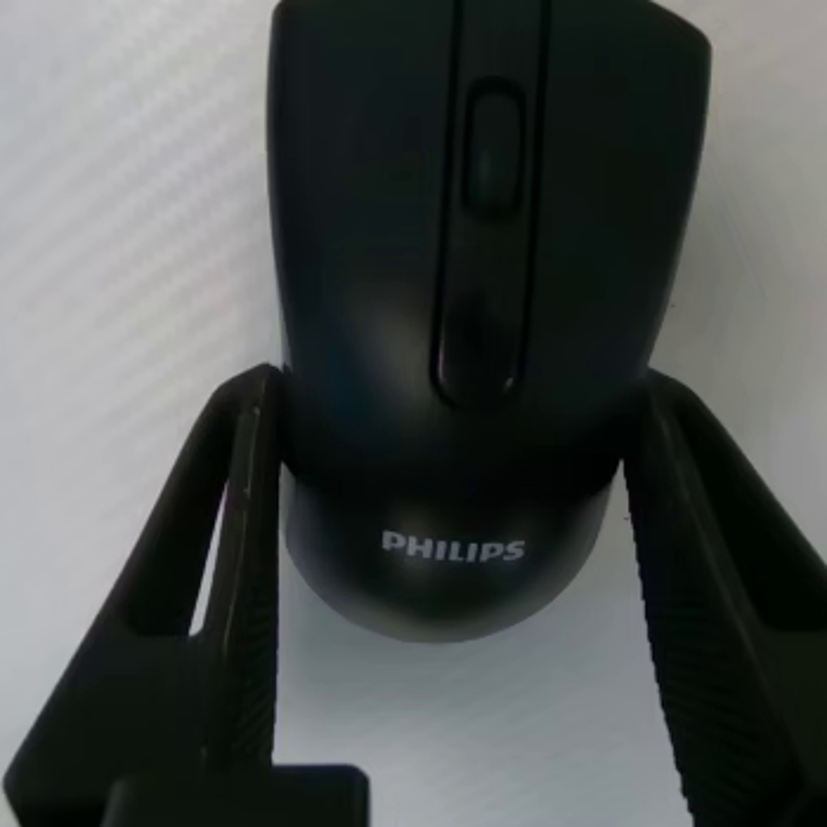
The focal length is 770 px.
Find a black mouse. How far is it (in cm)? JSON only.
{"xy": [487, 121], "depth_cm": 8.9}
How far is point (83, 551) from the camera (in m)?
0.14
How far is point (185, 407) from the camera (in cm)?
13.5
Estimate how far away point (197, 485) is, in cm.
10.1
